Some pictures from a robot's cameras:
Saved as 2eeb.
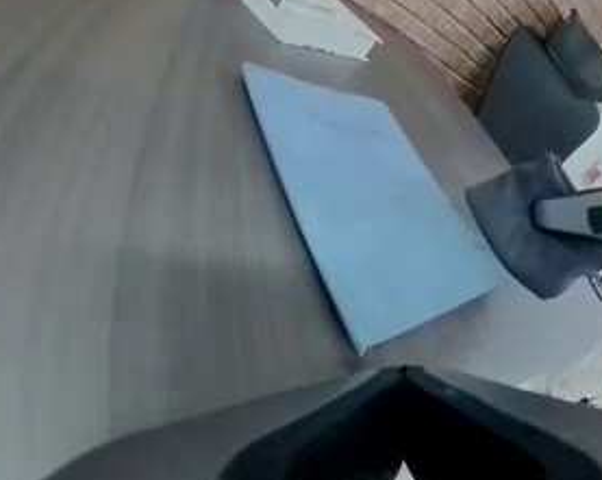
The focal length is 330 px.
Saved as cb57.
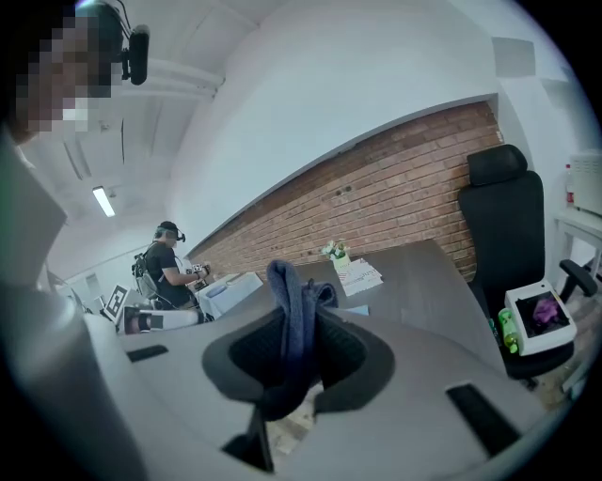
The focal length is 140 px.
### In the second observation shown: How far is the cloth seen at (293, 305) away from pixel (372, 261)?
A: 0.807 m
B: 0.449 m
A: 0.807 m

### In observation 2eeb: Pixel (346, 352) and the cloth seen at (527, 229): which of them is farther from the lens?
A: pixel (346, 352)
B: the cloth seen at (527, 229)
B: the cloth seen at (527, 229)

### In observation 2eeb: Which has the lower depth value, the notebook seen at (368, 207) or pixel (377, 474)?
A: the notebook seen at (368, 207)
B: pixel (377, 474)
B: pixel (377, 474)

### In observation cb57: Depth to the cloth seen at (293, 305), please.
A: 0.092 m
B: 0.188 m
A: 0.092 m

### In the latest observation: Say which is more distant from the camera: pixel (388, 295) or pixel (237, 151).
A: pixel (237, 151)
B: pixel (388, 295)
A: pixel (237, 151)

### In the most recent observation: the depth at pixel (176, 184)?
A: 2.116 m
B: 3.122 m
A: 2.116 m

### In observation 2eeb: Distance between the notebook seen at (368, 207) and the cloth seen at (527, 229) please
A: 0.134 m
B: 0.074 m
A: 0.134 m

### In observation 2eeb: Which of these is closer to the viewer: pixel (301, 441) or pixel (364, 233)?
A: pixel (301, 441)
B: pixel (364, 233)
A: pixel (301, 441)

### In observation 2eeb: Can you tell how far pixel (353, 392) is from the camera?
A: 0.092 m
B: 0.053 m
A: 0.092 m

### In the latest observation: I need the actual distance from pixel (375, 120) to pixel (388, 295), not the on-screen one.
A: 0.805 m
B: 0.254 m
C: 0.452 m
A: 0.805 m

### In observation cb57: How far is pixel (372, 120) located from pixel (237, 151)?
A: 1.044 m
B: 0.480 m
A: 1.044 m

